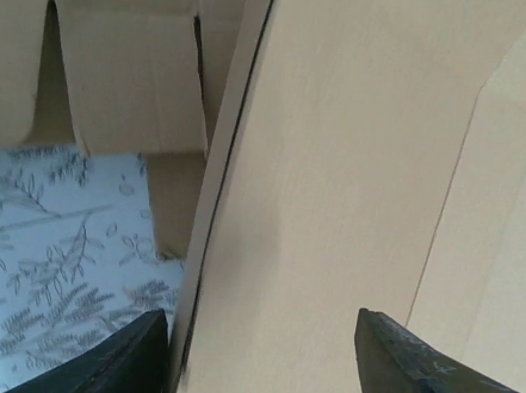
Query: Which way is the box at 486,136 from the fingertips, left or right, and how far?
Result: 0.113 m right
Query: In the direction the gripper is pointing, how far off is the box at 486,136?
Result: roughly 0.142 m
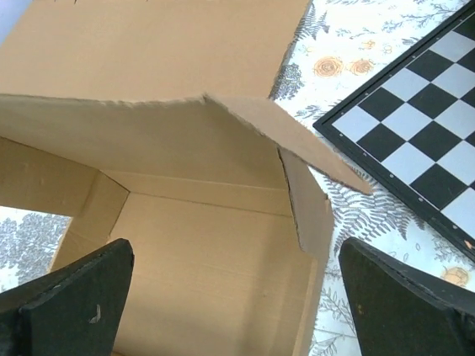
Query: Which way is the black-and-white checkered board at 416,127 from the fingertips, left or right, and how far?
Result: 0.183 m right
Query: In the direction the gripper is pointing, how far off is the black-and-white checkered board at 416,127?
Result: roughly 0.213 m
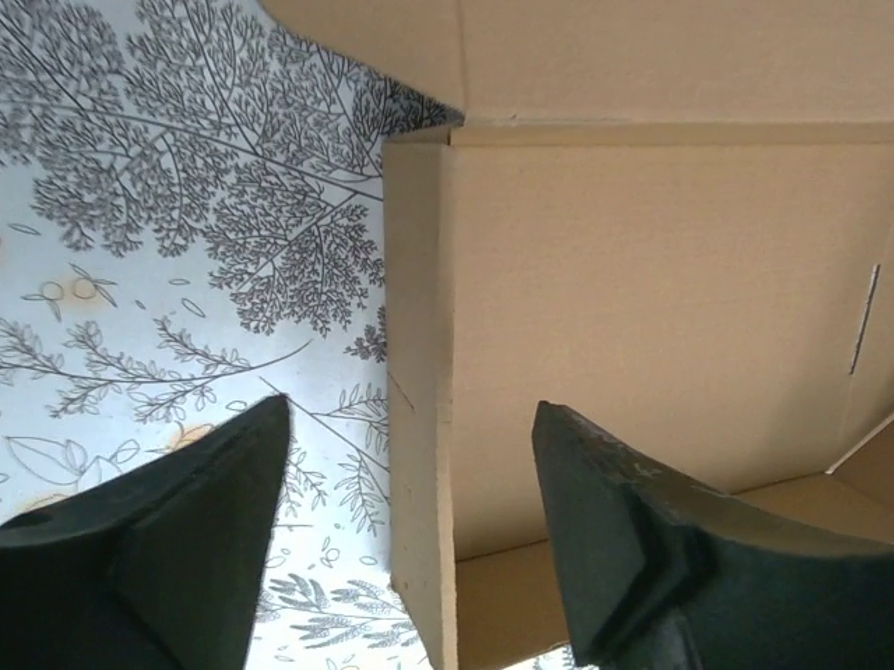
Query: Which way is the box at 693,210 from the fingertips, left or right, and how far?
Result: 0.119 m right
Query: In the direction the gripper is pointing, how far off is the box at 693,210?
Result: roughly 0.125 m
